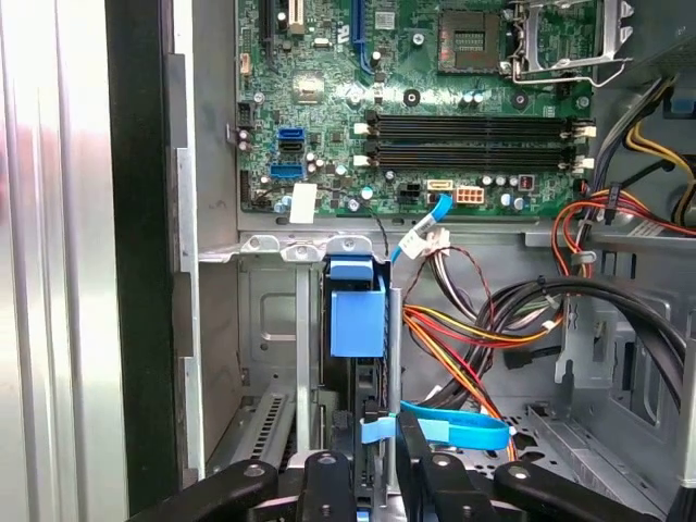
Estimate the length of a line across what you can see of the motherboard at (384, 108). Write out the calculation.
Real size ≈ 24.3 cm
Endpoints: (237, 108), (589, 108)
Size in pixels = 589 - 237 = 352 px
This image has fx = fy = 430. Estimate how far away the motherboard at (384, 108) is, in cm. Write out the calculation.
Depth = focal length × real size / size in pixels = 430 × 24.3 / 352 = 29.7 cm
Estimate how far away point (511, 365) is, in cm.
32.9
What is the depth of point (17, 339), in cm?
33.1
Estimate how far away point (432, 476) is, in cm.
10.3
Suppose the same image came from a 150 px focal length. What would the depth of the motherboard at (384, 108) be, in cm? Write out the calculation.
Depth = focal length × real size / size in pixels = 150 × 24.3 / 352 = 10.4 cm
